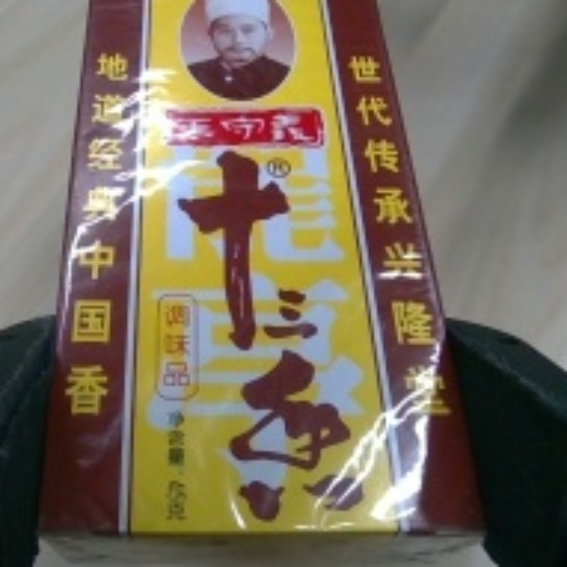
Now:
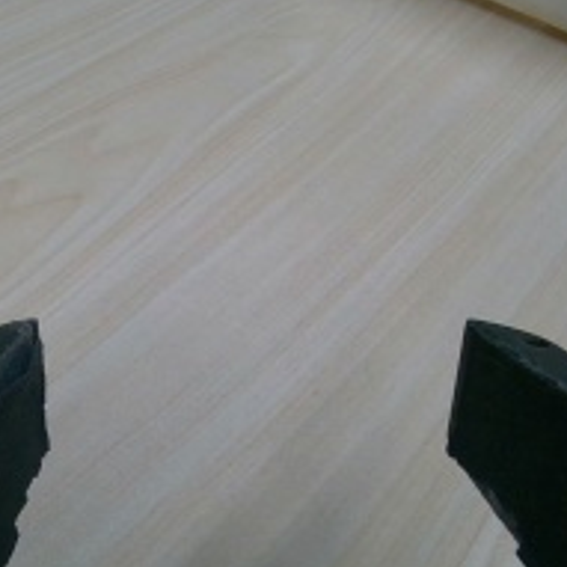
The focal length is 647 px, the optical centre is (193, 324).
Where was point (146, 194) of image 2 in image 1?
[33, 180]
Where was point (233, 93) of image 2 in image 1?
hidden
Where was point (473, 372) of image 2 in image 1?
on the gripper
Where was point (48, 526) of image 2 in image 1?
out of view
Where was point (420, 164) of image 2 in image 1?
hidden
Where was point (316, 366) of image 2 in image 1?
hidden
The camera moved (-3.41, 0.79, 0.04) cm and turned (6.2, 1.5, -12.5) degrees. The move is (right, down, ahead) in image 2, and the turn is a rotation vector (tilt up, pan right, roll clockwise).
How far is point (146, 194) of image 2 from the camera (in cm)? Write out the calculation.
Same point in image 1: (33, 180)
Lens distortion: small
Corrected for the turn = (33, 180) rotated by (-6.2, -1.5, 12.5) degrees = (46, 219)
Disparity in x = 46 - 146 = -100 px
Pixels from centre = 46 - 193 = -147 px
Depth = (focal length * move right - pixels from centre * move ahead) / disparity = (647 * (-3.41) - (-147) * 0.04) / (-100) = (-2206.27 - (-5.88)) / (-100) = -2200.39 / (-100) = 22.0 cm
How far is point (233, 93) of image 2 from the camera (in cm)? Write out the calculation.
Same point in image 1: hidden, so can't triangulate
Estimated depth ~ 25.0 cm
